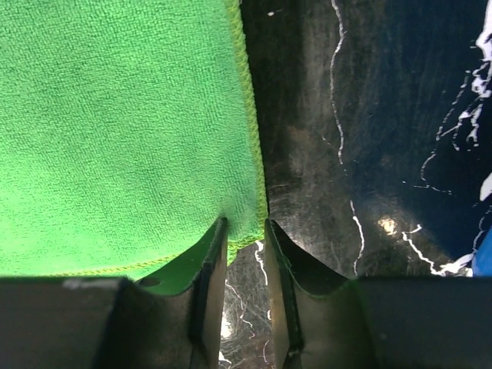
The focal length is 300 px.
[request] What is the Euclidean distance from the gripper fingertips to the green towel near (131,144) (cm)?
[reply] My estimate: 6.5 cm.
